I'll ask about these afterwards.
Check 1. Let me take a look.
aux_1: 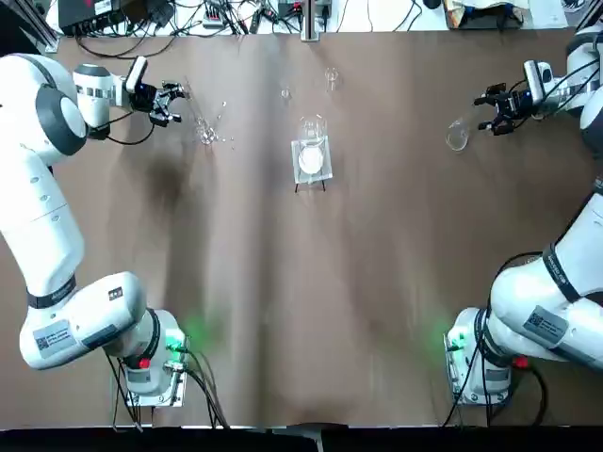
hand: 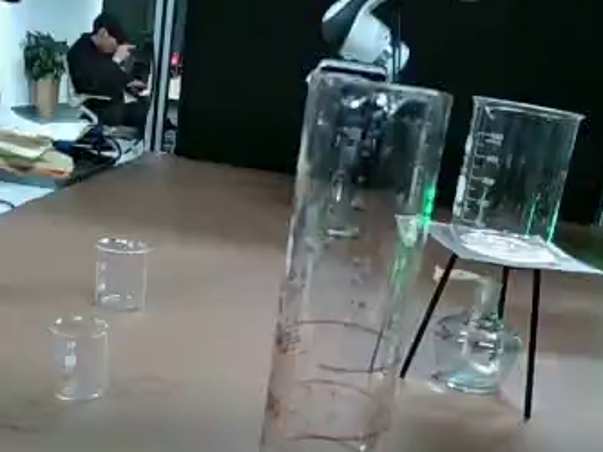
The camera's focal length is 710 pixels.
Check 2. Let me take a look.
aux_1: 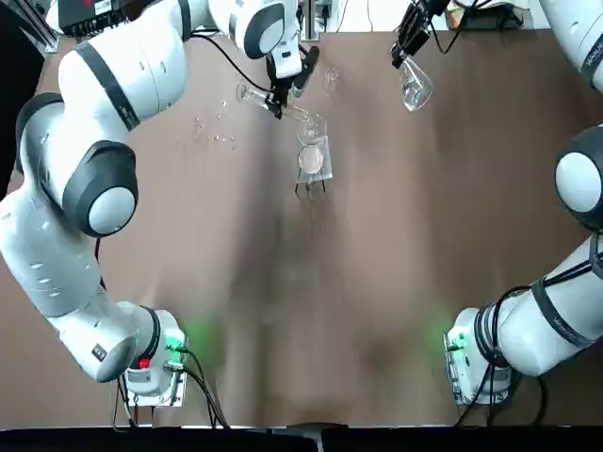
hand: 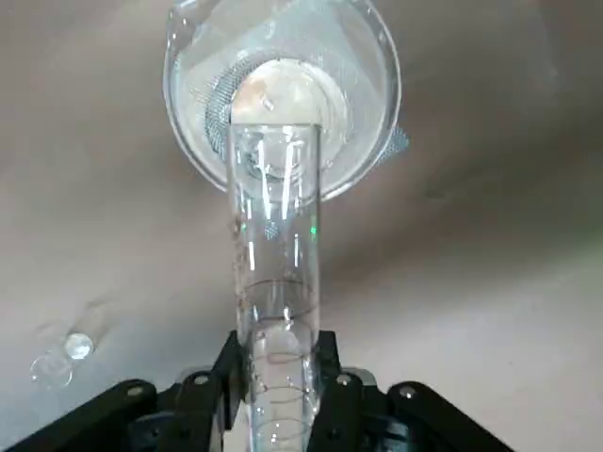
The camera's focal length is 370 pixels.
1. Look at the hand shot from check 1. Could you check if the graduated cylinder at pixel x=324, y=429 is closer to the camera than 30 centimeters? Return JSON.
{"answer": true}
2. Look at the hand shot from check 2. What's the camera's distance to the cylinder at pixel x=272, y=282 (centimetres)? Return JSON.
{"answer_cm": 13.1}
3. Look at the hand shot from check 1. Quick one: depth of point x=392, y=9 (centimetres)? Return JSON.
{"answer_cm": 111.6}
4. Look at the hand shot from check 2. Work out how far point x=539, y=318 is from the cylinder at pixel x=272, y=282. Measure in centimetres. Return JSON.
{"answer_cm": 44.8}
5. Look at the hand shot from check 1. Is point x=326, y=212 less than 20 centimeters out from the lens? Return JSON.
{"answer": true}
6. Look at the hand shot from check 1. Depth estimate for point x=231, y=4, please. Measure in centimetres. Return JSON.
{"answer_cm": 168.1}
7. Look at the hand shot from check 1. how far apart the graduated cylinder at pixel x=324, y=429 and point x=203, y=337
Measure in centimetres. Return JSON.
{"answer_cm": 49.0}
